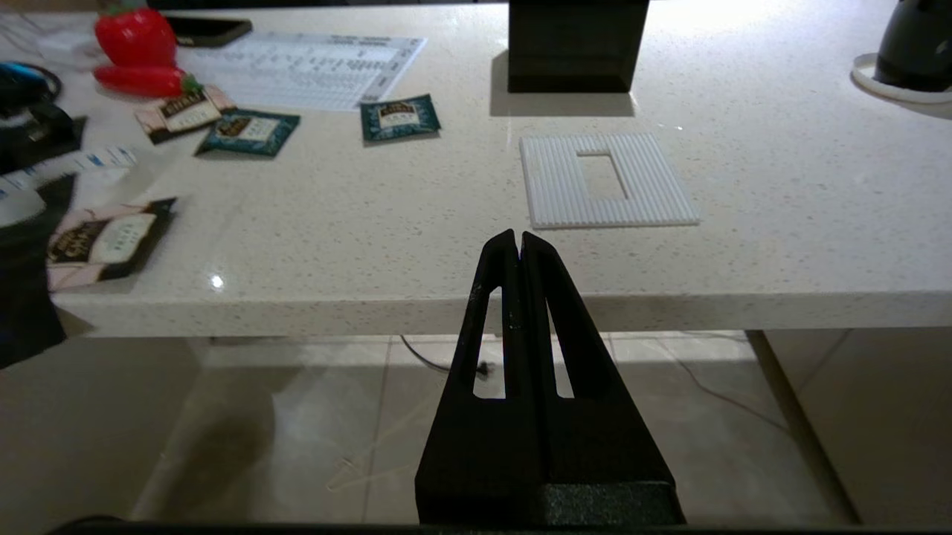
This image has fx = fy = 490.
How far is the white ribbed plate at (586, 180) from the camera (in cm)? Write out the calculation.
Actual size ≈ 12.4 cm
Edge pixels: (526, 182), (678, 179)
Size in pixels = √((678 - 526)² + (182 - 179)²) = 152 px
Distance = focal length · actual size / size in pixels = 490 · 12.4 / 152 = 40.0 cm
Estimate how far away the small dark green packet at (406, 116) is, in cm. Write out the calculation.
Actual size ≈ 7.1 cm
Edge pixels: (362, 123), (435, 113)
Size in pixels = √((435 - 362)² + (123 - 113)²) = 74 px
Distance = focal length · actual size / size in pixels = 490 · 7.1 / 74 = 47.0 cm
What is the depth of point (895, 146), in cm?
41.3
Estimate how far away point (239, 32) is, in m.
0.637
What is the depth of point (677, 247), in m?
0.340
